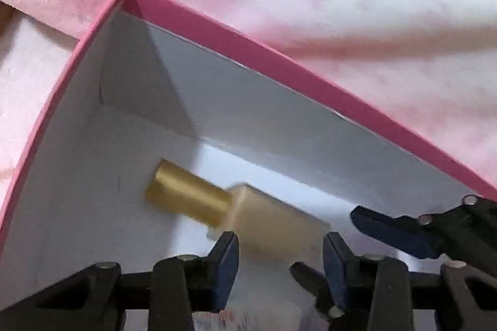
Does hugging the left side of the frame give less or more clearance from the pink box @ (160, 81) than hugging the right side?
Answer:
Less
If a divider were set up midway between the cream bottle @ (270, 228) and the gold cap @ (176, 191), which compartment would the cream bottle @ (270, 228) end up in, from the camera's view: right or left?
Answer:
Right
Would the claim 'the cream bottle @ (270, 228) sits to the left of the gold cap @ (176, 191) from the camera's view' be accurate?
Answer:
No
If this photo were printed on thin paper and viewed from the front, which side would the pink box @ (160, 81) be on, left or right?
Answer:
Left
